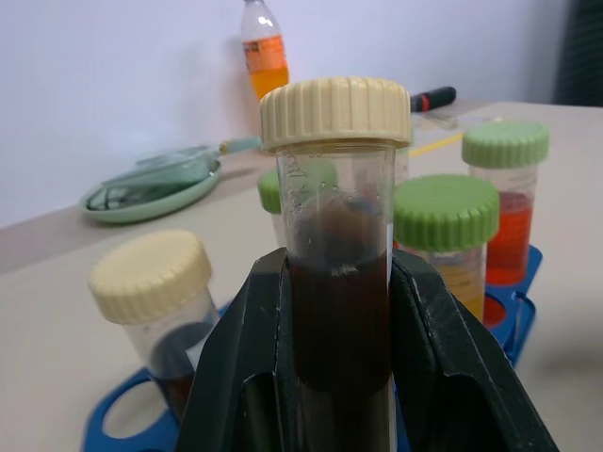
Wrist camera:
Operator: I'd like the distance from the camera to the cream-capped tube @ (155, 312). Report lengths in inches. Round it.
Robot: 4 inches
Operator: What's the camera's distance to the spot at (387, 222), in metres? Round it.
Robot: 0.08 metres
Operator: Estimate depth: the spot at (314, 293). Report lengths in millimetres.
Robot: 79 millimetres
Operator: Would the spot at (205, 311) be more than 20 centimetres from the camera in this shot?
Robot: no
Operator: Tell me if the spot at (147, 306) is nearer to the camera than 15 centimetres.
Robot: yes
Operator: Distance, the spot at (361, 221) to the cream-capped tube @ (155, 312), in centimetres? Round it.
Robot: 7 centimetres
